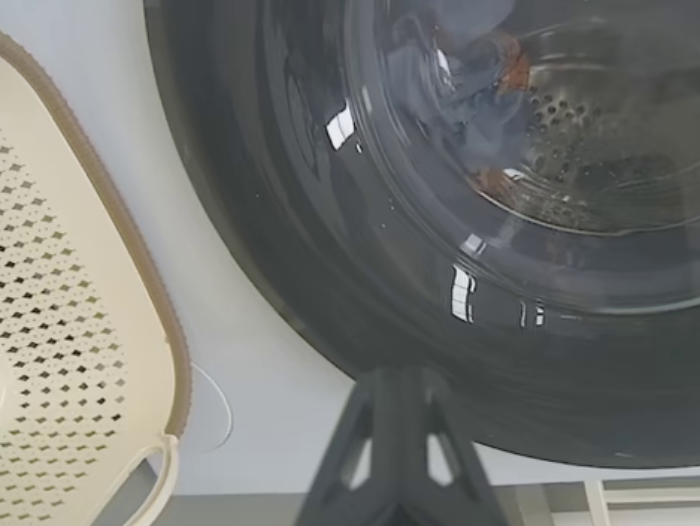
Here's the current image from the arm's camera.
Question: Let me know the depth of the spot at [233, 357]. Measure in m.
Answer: Maybe 0.52 m.

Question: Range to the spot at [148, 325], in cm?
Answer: Around 49 cm.

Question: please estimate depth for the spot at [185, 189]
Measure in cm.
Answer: Approximately 46 cm.

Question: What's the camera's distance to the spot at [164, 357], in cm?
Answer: It's 49 cm away.

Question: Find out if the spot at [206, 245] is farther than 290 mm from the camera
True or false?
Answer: true

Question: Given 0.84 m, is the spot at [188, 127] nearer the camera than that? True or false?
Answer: true

